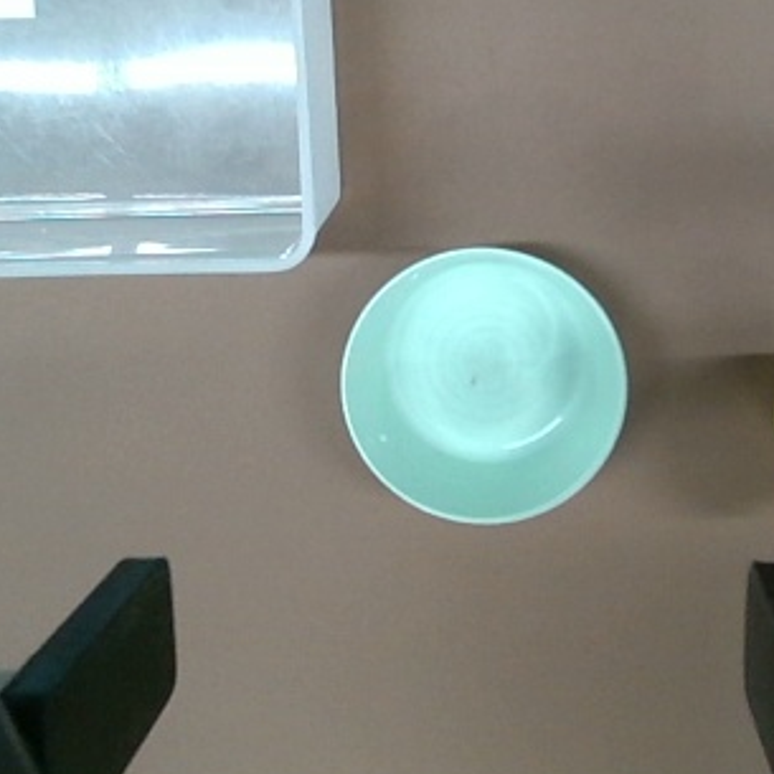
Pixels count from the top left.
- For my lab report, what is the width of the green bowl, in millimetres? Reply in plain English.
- Width-wise, the green bowl comes in at 122mm.
